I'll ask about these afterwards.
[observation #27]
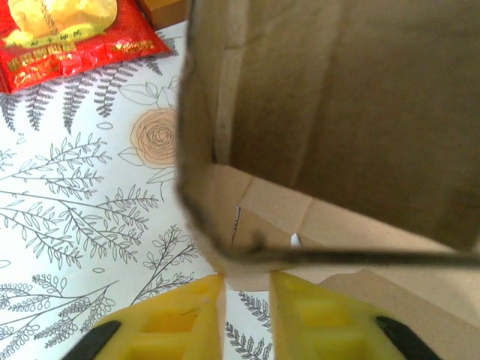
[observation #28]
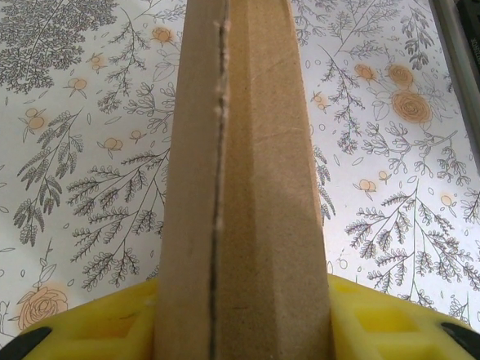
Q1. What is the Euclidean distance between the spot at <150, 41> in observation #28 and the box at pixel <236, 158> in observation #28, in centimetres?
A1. Around 26.3 centimeters.

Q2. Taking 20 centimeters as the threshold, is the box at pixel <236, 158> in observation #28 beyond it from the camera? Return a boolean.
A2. false

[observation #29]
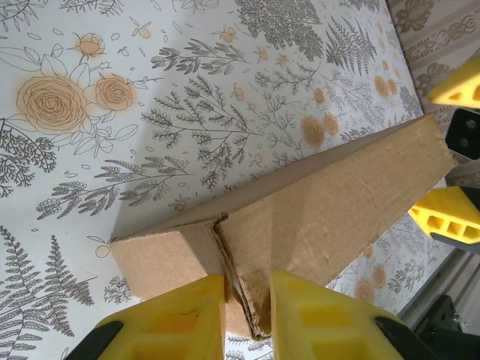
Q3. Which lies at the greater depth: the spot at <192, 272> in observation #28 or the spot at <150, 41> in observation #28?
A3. The farther one is the spot at <150, 41> in observation #28.

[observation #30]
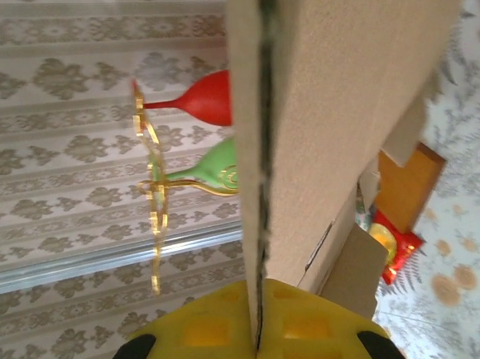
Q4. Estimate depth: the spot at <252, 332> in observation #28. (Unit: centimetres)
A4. It's 6.4 centimeters away.

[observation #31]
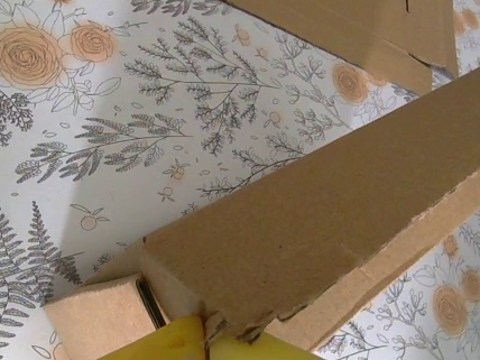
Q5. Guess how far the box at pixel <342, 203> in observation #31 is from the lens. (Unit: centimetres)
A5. Estimated at 11.7 centimeters.

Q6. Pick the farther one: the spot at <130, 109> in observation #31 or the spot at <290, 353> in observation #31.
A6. The spot at <130, 109> in observation #31, I'd say.

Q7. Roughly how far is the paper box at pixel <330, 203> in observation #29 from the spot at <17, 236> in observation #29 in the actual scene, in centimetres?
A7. The distance is about 17.6 centimeters.

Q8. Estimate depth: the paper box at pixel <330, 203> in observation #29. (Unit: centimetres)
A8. Maybe 12.0 centimeters.

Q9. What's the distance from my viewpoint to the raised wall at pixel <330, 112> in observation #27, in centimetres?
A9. The raised wall at pixel <330, 112> in observation #27 sits about 16.8 centimeters away.

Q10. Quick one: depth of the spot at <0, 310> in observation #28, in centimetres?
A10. Maybe 18.4 centimeters.

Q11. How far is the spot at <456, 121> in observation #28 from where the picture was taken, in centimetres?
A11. The depth is 30.1 centimeters.

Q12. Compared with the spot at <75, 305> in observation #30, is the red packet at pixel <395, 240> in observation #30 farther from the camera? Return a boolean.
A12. false

